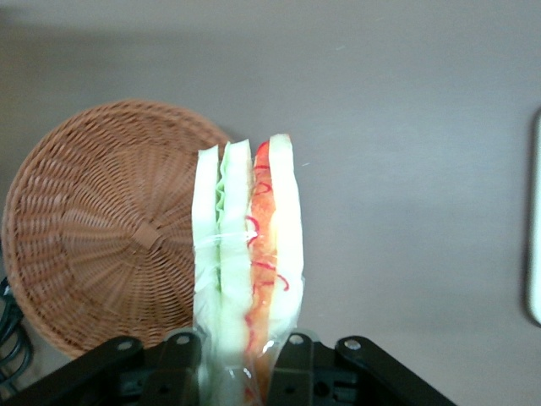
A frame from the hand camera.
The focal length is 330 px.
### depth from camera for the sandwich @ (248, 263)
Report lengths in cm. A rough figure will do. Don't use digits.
thirteen centimetres

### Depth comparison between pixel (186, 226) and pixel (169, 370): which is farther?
pixel (186, 226)

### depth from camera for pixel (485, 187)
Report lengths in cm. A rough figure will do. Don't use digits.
thirty-eight centimetres

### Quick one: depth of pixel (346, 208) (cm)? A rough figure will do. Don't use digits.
thirty-nine centimetres

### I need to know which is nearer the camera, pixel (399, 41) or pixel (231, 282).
pixel (231, 282)

